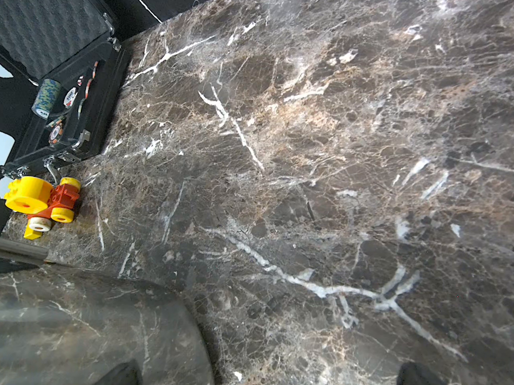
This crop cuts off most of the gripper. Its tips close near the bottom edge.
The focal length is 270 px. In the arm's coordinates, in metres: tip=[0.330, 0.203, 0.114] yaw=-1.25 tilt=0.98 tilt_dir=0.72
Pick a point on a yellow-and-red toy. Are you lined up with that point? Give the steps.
Yellow-and-red toy: at (46, 202)
Going straight down, the gripper lands at: (342, 361)
Error right in the image ≈ -0.399 m
Error up in the image ≈ 0.182 m
Image right, in the arm's axes = (cos(yaw), sin(yaw)) = (cos(-1.25), sin(-1.25)) = (0.315, -0.949)
Image up, in the arm's axes = (-sin(yaw), cos(yaw)) = (0.949, 0.315)
Move = error right * image right + error up * image up = -0.399 * (0.315, -0.949) + 0.182 * (0.949, 0.315) = (0.047, 0.436) m
New position = tip + move = (0.330, 0.203) + (0.047, 0.436) = (0.377, 0.639) m
Distance to move = sqrt(0.047^2 + 0.436^2) = 0.439 m
Lined up (within 0.02 m)? 0.439 >= 0.02, so no
